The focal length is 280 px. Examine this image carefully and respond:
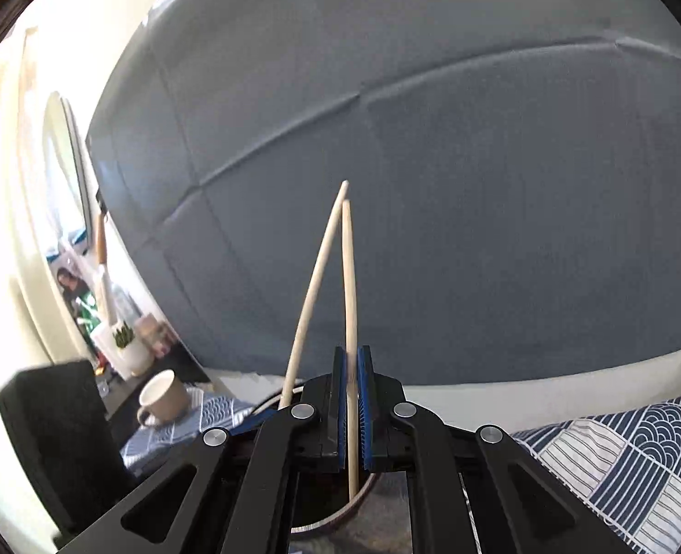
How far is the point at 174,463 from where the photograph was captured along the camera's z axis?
0.052 meters

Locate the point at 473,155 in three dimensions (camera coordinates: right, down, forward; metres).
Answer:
(0.091, -0.084, 0.166)

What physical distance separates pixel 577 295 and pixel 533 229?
3.03 inches

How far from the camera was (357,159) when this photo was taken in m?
0.204

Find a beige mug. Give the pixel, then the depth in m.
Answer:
(162, 395), 0.404 m

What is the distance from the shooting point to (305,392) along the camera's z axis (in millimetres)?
92

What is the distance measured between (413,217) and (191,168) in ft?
0.832

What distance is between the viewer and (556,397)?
21.6 centimetres

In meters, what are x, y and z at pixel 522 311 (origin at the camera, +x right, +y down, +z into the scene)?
(0.159, 0.029, 0.209)

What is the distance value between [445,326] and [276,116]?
9.58 inches

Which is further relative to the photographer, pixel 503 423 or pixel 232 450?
pixel 503 423

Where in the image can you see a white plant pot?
[129, 351]

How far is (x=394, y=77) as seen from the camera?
0.158m

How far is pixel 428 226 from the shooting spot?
0.688ft

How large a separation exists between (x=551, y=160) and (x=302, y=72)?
19.5 centimetres

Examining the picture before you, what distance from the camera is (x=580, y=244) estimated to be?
0.157 meters

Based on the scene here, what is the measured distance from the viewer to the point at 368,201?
21.9 centimetres

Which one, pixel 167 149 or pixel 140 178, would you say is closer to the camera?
pixel 167 149

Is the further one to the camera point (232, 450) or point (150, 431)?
point (150, 431)
